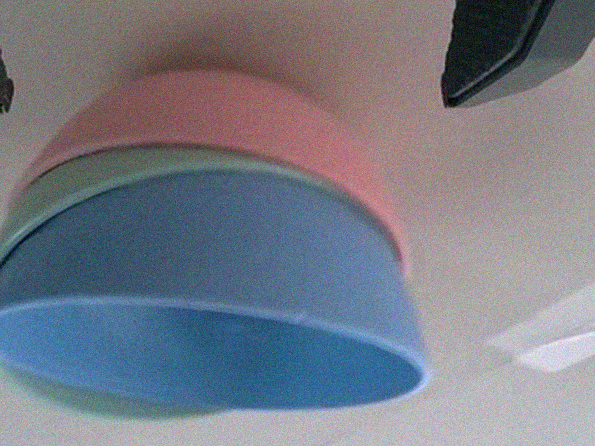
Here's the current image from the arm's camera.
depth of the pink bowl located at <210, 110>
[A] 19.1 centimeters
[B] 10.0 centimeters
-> A
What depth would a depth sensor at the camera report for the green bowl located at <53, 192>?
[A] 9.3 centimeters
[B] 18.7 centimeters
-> B
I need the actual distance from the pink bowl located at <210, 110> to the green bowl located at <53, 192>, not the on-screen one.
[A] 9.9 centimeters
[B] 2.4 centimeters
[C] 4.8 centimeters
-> C
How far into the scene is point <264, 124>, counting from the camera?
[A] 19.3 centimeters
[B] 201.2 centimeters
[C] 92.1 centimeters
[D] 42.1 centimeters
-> A
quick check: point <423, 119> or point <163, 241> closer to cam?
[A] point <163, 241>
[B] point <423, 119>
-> A
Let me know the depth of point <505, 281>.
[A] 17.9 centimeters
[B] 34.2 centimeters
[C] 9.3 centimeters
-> B
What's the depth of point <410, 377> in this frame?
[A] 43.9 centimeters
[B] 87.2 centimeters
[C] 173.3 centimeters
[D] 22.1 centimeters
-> D
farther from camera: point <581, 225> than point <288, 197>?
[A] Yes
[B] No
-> A
